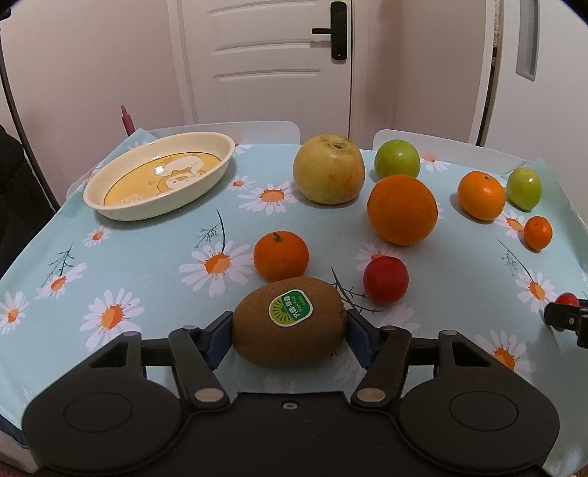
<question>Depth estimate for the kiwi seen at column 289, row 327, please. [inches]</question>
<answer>Along the camera's viewing axis, the kiwi seen at column 289, row 327 is 4.9 inches out.</answer>
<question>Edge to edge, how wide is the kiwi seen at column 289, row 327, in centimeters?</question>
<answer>The real-world width of the kiwi seen at column 289, row 327 is close to 5.6 centimeters.</answer>
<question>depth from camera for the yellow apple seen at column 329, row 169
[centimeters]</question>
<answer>From the viewpoint of this photo, the yellow apple seen at column 329, row 169 is 23.1 centimeters away.</answer>
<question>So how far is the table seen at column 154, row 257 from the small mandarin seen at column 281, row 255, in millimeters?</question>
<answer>Straight-line distance, the table seen at column 154, row 257 to the small mandarin seen at column 281, row 255: 120 millimeters.</answer>
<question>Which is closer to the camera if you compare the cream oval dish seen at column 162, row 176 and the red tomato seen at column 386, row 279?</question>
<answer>In the depth comparison of the cream oval dish seen at column 162, row 176 and the red tomato seen at column 386, row 279, the closer one is the red tomato.</answer>
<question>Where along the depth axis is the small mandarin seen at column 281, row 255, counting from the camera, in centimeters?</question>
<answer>Seen from the camera, the small mandarin seen at column 281, row 255 lies at a depth of 18.1 centimeters.</answer>
